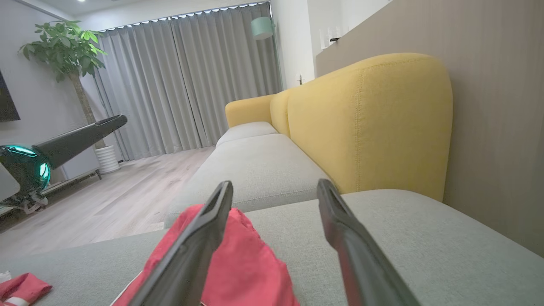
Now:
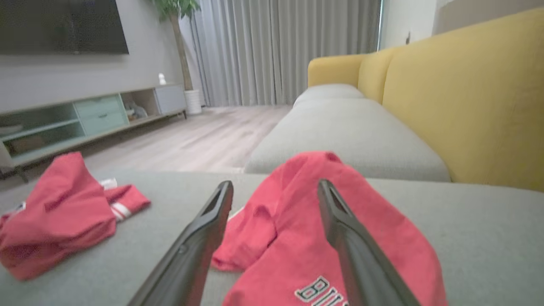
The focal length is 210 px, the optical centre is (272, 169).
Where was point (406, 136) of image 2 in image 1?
[303, 163]
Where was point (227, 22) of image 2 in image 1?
[136, 76]
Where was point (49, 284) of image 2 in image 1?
out of view
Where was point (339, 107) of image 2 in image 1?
[252, 146]
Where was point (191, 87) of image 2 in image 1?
[103, 144]
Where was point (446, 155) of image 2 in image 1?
[332, 173]
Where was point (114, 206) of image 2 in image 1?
[8, 301]
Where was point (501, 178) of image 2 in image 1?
[367, 183]
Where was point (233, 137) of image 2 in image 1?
[159, 189]
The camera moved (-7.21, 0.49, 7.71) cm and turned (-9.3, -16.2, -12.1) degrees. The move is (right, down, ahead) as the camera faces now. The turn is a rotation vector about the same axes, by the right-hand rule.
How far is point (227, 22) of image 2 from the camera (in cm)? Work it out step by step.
Match in image 1: (136, 76)
Lens distortion: small
Without the rotation = (136, 76) rotated by (9.3, 16.2, 12.1) degrees = (224, 26)
Disparity in y = 26 − 22 = 4 px, too small to triangulate
Depth ≈ 327.7 cm
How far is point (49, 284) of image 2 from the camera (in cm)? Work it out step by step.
Match in image 1: out of view, so can't triangulate
Depth ≈ 22.4 cm
